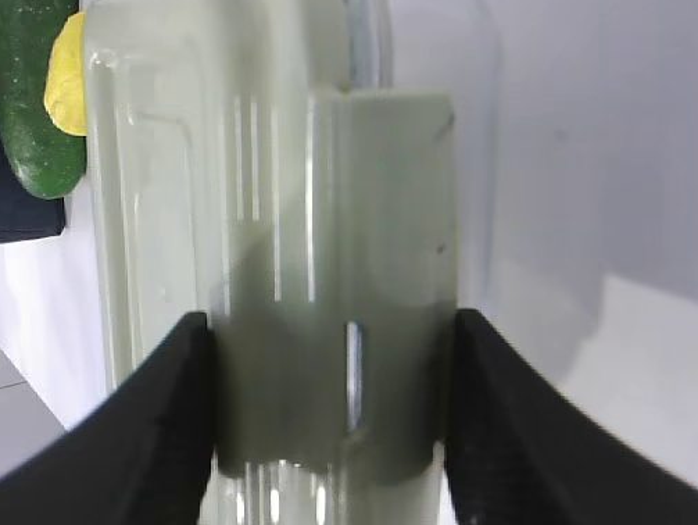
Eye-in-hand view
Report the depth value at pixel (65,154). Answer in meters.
0.373m
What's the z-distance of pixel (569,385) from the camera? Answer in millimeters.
146mm
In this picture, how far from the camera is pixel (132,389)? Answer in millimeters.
90mm
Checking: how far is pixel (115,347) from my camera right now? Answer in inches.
6.0in
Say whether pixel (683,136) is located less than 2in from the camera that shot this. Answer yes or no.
no
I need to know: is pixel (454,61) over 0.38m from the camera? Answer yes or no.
no
